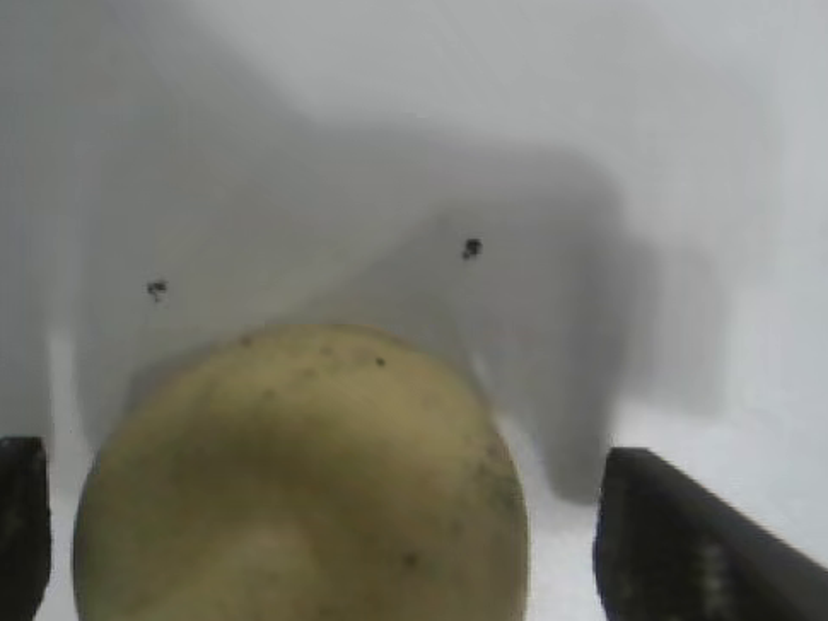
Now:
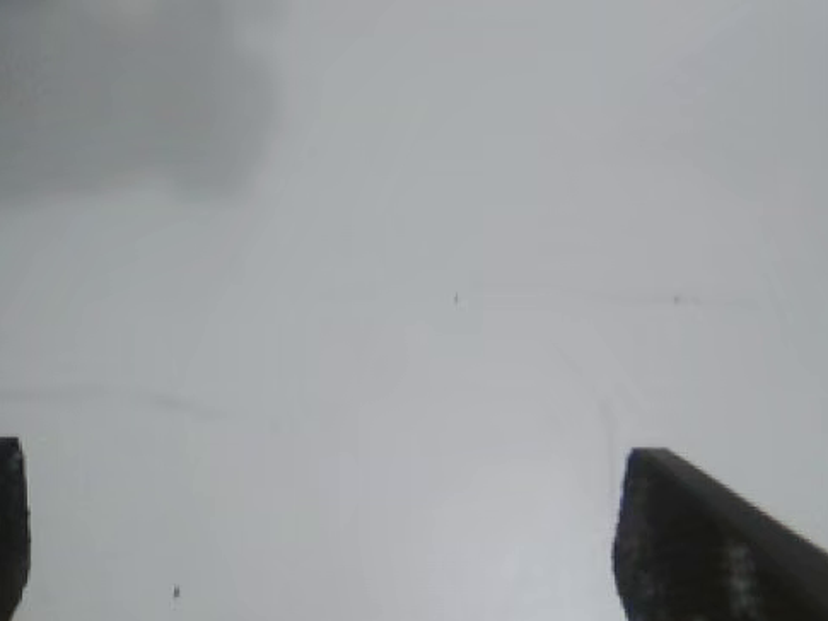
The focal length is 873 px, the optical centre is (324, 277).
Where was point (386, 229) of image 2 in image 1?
out of view
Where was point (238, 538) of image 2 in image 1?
[526, 142]
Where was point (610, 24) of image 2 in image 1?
out of view
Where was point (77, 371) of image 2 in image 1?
out of view
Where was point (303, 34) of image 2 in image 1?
out of view
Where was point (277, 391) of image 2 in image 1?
out of view
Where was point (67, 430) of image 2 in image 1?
out of view
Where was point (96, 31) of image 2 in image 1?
out of view
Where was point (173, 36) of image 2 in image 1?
out of view
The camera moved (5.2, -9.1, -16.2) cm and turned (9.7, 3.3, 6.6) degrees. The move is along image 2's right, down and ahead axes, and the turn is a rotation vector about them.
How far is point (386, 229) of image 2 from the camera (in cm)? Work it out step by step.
Match in image 1: out of view, so can't triangulate
Estimated depth ≈ 30.4 cm
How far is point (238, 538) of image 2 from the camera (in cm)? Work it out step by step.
Match in image 1: (526, 142)
Lens distortion: small
With the camera's turn undone = (526, 142) rotated by (-9.7, -3.3, -6.6) degrees = (463, 272)
Shift in y = 272 − 538 = -266 px
Pixels from centre = 272 − 277 = -5 px
Depth = (focal length × move down − pixels from centre × move ahead) / shift = (873 × (-9.1) − (-5) × (-16.2)) / (-266) = (-7944.3 − 81) / (-266) = -8025.3 / (-266) = 30.2 cm
